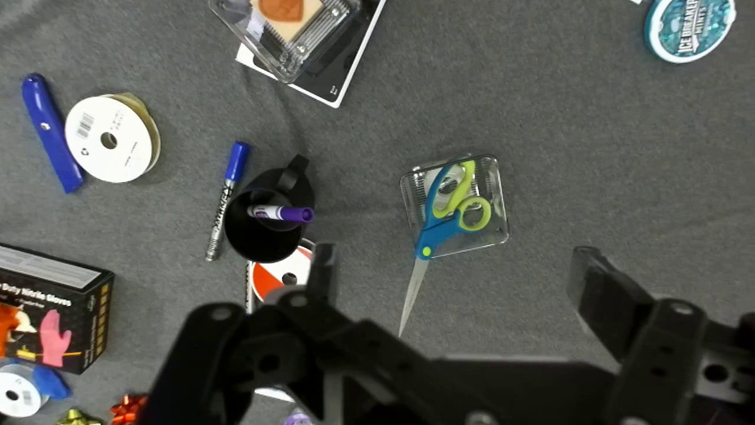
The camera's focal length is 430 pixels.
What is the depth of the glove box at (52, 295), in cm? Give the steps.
Actual size: about 13.6 cm
Endpoints: (36, 364), (61, 258)
Size in the image = sqrt((61 - 36)^2 + (364 - 258)^2) = 109 px
Depth = focal length * actual size / size in the image = 430 * 13.6 / 109 = 53.7 cm
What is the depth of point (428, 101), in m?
0.490
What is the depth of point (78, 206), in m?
0.542
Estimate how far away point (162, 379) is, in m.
0.085
